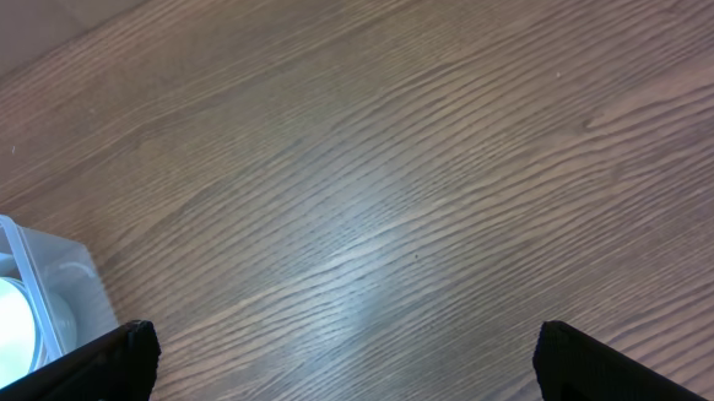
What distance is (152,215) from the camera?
396 mm

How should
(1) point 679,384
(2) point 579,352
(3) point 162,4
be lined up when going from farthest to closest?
(3) point 162,4 → (1) point 679,384 → (2) point 579,352

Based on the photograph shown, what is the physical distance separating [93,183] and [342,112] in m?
0.28

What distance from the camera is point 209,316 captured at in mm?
367

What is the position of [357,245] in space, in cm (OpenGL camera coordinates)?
(0.0, -4.2, -37.2)

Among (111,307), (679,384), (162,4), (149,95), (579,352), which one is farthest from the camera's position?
(162,4)

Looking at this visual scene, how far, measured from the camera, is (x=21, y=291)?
32.0cm

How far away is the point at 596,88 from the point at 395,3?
0.725 ft

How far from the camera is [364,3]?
43.5 cm

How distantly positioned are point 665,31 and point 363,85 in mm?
299

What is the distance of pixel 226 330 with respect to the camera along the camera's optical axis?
36.3cm

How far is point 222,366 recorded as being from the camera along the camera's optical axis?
355mm

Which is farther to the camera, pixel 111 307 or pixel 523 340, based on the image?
pixel 111 307

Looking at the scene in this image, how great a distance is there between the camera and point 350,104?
407 mm

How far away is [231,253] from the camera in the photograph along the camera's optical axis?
1.246ft

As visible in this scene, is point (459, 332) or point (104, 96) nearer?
point (459, 332)

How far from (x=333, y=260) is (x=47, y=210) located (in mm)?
313

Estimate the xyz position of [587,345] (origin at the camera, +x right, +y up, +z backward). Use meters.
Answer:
(0.045, -0.028, -0.079)

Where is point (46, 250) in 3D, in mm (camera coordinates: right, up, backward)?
(-262, -43, -321)

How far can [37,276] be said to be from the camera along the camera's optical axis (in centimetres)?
29.4

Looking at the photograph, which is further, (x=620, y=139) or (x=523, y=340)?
(x=620, y=139)

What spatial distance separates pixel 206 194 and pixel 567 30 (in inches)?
15.77

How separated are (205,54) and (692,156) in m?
0.49
